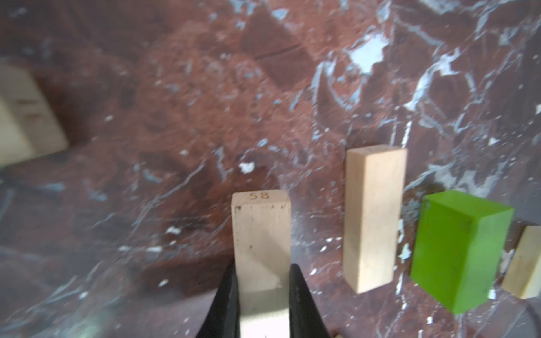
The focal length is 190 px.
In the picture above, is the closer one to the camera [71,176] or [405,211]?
[71,176]

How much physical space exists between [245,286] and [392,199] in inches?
3.24

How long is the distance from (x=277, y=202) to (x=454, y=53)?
0.418 feet

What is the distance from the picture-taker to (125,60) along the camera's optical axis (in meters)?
0.068

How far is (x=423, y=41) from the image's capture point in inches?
3.89

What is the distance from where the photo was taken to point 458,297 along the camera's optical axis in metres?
0.111

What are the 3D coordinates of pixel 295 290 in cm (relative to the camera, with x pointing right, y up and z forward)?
(1.0, -4.5, 7.5)

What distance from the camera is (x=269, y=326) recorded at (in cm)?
9.1

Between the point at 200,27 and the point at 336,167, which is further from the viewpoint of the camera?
the point at 336,167

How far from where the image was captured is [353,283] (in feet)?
0.355

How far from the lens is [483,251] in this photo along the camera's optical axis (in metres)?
0.105

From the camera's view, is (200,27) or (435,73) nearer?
(200,27)

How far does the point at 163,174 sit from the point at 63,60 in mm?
46

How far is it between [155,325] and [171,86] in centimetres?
10.6

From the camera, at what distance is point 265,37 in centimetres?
7.8

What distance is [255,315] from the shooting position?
0.292ft

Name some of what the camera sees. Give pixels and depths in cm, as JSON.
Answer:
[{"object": "lime-green bar", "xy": [459, 251], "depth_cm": 10.7}, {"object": "pale wood bar", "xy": [261, 234], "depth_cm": 8.1}]

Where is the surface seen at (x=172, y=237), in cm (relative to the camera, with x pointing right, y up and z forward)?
(-4.4, -2.9, 8.6)
